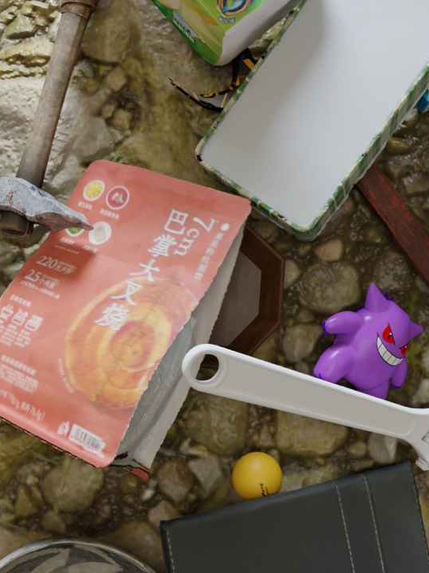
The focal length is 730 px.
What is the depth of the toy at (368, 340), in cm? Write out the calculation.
Endpoints: (372, 283), (335, 383)
Physical size ~ 8.4 cm
Size in the image = sqrt((372 - 335)**2 + (383 - 283)**2) = 107 px
Depth = focal length * physical size / size in the image = 730 * 8.4 / 107 = 57.3 cm
